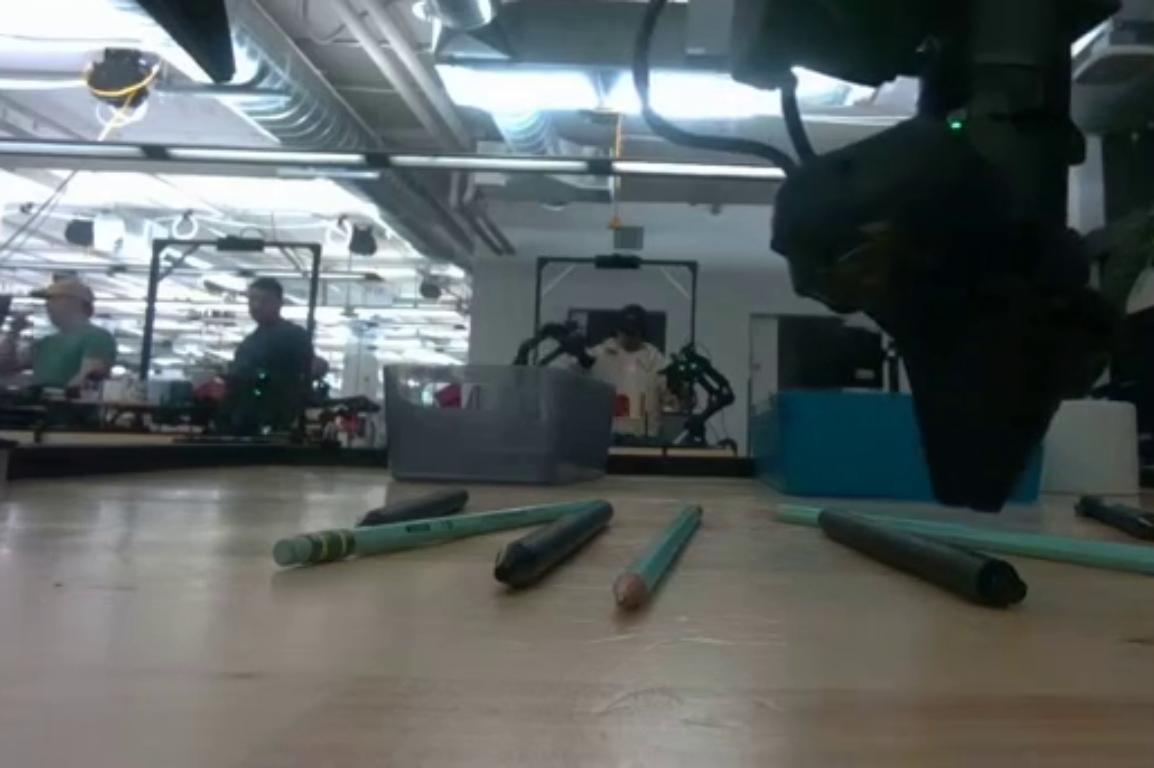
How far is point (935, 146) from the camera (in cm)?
19.4
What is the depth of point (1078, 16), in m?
0.297
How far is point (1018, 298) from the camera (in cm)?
22.6
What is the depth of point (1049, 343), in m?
0.270
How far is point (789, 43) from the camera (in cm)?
26.6
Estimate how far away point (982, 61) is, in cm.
26.4
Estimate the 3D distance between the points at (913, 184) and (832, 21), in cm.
9.7
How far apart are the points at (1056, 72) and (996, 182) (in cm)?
8.6
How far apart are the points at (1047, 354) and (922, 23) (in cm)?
12.8
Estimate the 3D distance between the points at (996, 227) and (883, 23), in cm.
9.8
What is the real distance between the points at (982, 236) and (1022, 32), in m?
0.106
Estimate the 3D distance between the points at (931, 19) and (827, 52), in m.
0.040
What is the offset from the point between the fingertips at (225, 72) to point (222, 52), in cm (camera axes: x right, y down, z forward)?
0.7, -0.7, -1.3
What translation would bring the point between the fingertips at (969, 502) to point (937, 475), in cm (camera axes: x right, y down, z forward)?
-1.4, -1.1, -0.8
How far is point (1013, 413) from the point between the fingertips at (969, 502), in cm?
3.9
